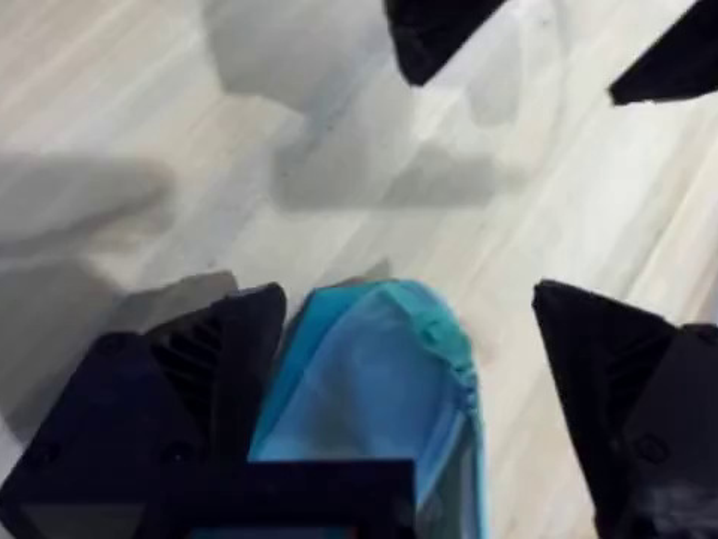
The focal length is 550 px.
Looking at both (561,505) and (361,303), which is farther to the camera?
(561,505)

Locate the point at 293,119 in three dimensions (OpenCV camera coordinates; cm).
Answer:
(-3.0, -7.1, 25.9)

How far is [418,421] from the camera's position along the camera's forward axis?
212mm

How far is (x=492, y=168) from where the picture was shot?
32.7 cm

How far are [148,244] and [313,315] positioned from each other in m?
0.08

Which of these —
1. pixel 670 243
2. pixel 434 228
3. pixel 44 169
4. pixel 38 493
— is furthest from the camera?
pixel 670 243

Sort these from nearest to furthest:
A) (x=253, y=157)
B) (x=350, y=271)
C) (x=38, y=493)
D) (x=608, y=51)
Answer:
(x=38, y=493) → (x=253, y=157) → (x=350, y=271) → (x=608, y=51)

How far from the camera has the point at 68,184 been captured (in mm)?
218

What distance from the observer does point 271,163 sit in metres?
0.26

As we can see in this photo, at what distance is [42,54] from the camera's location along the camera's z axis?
20.8 centimetres

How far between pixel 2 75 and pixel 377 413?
184mm

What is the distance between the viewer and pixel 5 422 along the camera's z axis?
21.8 centimetres

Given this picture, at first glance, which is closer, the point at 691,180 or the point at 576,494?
the point at 576,494

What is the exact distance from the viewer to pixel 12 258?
0.21 metres

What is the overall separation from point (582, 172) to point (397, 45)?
9.87 inches

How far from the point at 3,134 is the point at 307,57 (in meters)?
0.13

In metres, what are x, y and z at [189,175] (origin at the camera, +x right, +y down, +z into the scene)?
(-0.072, -0.040, 0.239)

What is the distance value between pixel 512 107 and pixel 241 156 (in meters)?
0.17

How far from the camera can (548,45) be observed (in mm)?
337

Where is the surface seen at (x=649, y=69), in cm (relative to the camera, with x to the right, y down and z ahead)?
(12.0, -8.2, 21.5)

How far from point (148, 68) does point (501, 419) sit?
0.948 feet

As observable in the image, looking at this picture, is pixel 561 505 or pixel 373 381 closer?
pixel 373 381

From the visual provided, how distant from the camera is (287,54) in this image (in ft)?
0.83
